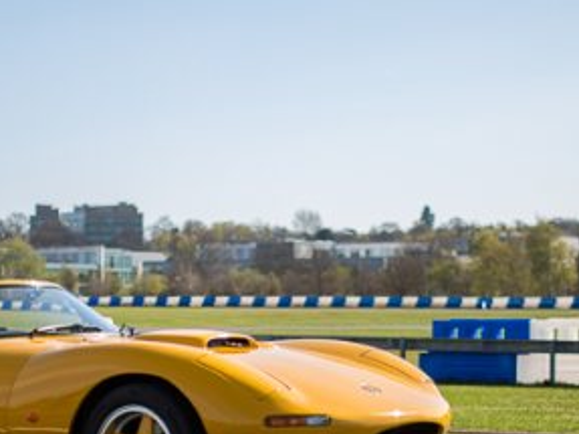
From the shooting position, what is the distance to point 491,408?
17045 mm

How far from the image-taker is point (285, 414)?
687cm

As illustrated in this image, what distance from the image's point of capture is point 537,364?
22083 mm

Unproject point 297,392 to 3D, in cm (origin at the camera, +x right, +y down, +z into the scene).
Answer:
(4, 88, 704)

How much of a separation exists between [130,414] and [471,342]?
15.2 m

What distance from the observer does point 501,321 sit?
24.4m

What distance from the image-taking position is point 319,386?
23.8 feet

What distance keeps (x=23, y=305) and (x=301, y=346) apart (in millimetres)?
1716

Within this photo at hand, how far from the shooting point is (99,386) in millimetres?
7249

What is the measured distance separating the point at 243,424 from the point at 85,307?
6.59 feet

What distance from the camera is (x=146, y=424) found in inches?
279

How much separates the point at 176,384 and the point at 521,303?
159ft

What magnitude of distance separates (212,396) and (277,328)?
42.4 m

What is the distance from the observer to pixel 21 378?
7.57 meters

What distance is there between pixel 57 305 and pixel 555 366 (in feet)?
48.0

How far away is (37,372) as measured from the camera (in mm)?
7507

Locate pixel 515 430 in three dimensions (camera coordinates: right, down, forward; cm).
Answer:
(223, 212, 1404)

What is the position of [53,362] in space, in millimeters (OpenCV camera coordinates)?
(-1264, 778, 7470)
